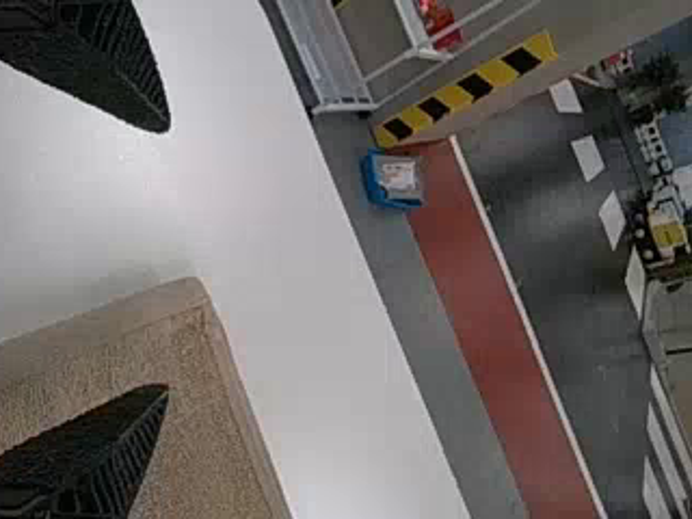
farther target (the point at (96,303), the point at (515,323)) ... The point at (515,323)
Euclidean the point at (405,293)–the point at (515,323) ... 3.7 feet
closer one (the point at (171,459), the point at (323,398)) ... The point at (171,459)
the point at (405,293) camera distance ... 6.3 feet
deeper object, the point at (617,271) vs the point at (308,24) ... The point at (617,271)
